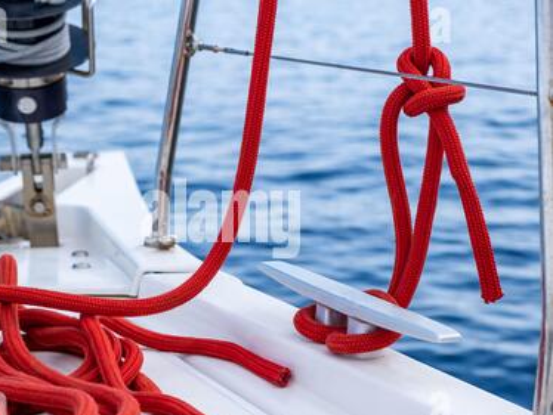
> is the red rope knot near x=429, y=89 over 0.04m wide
yes
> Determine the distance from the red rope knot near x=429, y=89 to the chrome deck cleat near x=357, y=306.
approx. 0.24m
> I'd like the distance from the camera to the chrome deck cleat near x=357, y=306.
approx. 1.96m
